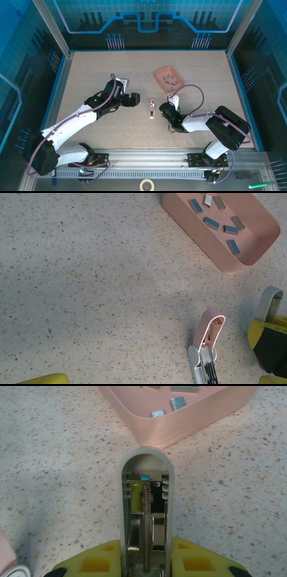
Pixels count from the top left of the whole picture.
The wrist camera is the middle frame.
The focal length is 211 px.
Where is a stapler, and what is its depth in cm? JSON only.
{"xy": [270, 303], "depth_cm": 26.5}
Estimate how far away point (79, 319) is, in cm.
24.4
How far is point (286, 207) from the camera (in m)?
0.446
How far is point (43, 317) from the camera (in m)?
0.232
